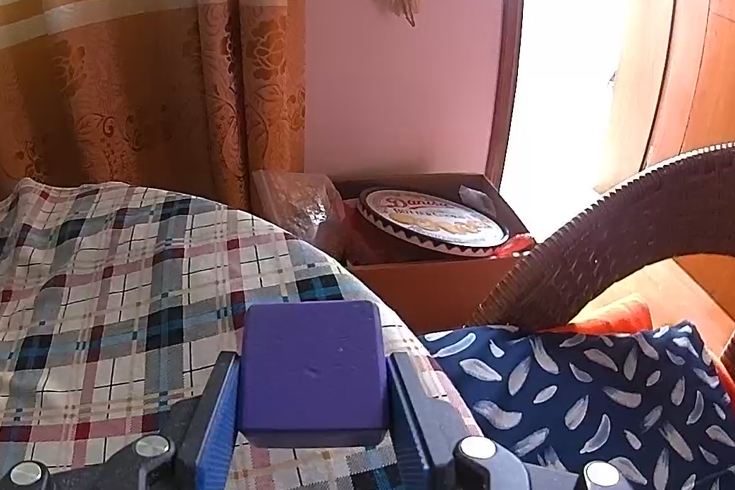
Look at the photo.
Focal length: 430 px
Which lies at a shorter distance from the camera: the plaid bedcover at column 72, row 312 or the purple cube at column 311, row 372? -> purple cube
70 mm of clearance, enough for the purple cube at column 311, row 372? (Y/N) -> Y
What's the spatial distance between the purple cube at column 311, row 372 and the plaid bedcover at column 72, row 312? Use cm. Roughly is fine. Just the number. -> 18
